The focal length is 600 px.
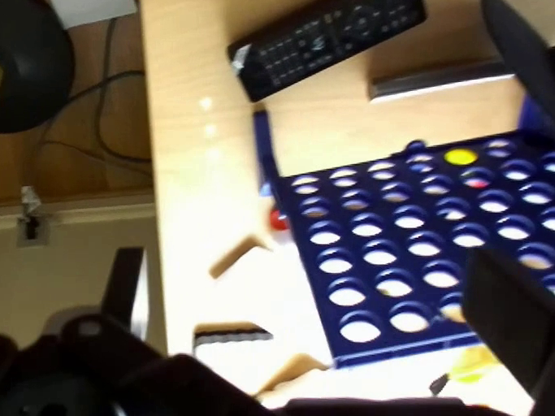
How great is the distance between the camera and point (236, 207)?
62.3 cm

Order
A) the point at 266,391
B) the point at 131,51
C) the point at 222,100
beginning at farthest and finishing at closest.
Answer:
1. the point at 131,51
2. the point at 266,391
3. the point at 222,100

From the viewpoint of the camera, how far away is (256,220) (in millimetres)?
640

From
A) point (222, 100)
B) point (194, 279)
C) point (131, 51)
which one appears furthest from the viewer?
point (131, 51)

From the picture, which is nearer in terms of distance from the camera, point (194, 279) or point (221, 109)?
point (221, 109)

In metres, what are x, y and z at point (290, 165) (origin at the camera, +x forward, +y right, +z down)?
(0.598, 0.012, -0.043)

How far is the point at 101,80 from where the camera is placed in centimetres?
138.1

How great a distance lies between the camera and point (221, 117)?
21.57 inches

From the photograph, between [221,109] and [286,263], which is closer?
[221,109]

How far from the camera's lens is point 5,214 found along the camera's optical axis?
1.524m

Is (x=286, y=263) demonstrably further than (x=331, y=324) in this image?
Yes

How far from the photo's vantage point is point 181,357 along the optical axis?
98mm

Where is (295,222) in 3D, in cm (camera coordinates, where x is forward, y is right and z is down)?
(49.9, 1.4, 1.2)

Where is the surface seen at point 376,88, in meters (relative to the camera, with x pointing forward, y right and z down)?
(0.546, 0.086, -0.107)

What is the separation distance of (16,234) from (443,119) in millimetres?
1254

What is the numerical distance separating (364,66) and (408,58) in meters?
0.039

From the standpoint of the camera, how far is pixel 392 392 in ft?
3.003

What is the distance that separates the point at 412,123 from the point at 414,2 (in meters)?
0.137

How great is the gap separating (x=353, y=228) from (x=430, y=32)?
0.611 feet

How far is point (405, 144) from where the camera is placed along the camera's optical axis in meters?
0.610

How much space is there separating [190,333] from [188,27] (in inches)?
15.95

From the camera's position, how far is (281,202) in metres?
0.517

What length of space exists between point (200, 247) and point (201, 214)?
4.9 centimetres
